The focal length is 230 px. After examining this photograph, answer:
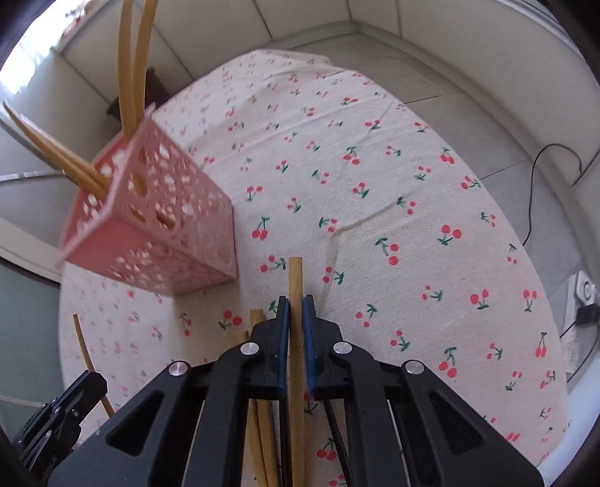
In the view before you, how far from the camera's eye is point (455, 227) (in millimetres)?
120

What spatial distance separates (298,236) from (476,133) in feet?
1.971

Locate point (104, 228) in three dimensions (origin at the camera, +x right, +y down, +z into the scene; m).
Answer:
(-0.075, -0.007, 0.068)

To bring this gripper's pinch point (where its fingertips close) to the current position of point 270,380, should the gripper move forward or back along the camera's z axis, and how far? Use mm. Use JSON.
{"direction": "back", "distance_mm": 65}

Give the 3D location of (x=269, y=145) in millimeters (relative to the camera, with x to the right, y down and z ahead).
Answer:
(-24, -91, 190)

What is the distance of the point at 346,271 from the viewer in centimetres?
13.4

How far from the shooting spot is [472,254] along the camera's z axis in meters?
0.111

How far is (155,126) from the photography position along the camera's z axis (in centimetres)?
9.5

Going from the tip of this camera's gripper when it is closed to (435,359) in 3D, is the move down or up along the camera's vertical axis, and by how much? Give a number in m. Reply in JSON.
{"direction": "down", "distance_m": 0.025}

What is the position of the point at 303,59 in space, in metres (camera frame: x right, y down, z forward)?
(0.012, -0.315, 0.292)

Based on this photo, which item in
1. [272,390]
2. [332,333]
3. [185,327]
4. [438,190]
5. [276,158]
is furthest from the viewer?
[276,158]

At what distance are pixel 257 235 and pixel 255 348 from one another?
0.320 ft

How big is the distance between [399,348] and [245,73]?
1.212 ft

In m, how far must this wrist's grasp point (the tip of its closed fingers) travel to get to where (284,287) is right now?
0.019

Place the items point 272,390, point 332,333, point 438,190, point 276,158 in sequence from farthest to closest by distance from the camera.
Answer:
point 276,158, point 438,190, point 332,333, point 272,390

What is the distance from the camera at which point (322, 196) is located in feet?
0.511

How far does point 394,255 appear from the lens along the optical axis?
0.419 ft

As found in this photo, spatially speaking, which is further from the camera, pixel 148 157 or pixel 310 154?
pixel 310 154

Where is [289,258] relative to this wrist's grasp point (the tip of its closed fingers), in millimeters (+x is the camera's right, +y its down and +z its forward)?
(-5, -30, 4)

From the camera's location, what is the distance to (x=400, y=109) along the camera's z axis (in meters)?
0.166

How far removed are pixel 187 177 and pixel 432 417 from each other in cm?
15.7

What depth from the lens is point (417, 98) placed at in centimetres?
49.0

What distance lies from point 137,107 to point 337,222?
0.136 meters

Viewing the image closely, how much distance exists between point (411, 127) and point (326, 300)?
6.08 inches

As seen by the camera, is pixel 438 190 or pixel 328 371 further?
pixel 438 190

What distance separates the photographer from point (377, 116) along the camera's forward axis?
16.9cm

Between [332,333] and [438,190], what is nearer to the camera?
[332,333]
